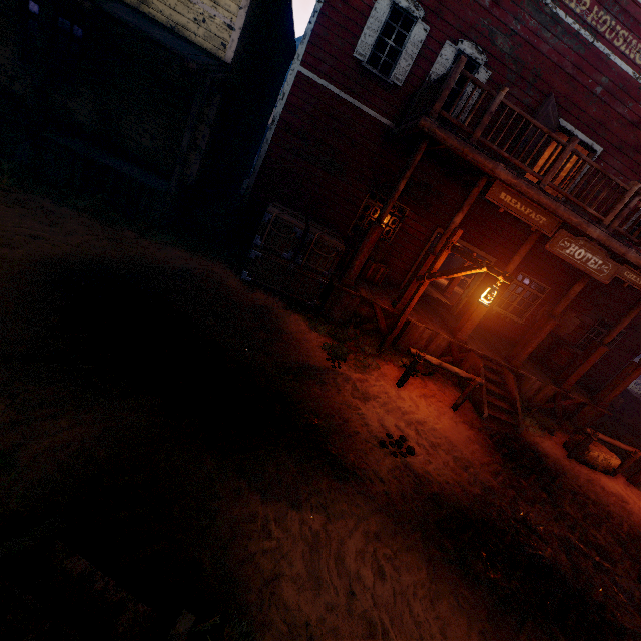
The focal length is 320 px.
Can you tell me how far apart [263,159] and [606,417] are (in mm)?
16877

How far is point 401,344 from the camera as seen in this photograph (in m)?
8.76

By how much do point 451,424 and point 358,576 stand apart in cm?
427

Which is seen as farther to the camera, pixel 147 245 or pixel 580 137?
pixel 580 137

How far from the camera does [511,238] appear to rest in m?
10.6

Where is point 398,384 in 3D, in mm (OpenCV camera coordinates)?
(1696, 1390, 7004)

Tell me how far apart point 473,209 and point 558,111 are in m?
3.24

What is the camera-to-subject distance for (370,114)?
29.2 ft

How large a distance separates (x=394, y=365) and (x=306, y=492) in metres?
4.74

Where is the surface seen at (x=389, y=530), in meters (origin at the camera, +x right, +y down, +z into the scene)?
(0.81, 2.47, 3.78)

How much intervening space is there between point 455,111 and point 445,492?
9.48 metres

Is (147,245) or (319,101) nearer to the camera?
(147,245)

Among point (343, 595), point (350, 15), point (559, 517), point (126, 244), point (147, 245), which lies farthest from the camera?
point (350, 15)

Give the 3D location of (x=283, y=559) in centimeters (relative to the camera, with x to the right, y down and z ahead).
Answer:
(-34, 220, 295)

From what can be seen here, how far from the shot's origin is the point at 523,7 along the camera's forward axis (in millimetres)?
8023

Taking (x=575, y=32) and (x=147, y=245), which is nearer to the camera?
(x=147, y=245)

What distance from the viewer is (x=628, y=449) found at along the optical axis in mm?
8141

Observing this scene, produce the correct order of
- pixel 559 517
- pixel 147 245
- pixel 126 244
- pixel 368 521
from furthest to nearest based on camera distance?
pixel 147 245 → pixel 126 244 → pixel 559 517 → pixel 368 521

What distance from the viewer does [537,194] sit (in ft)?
22.5

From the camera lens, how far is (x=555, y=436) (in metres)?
8.92

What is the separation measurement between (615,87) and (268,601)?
1372cm

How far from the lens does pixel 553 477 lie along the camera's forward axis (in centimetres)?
687

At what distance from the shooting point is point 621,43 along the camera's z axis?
8422 millimetres
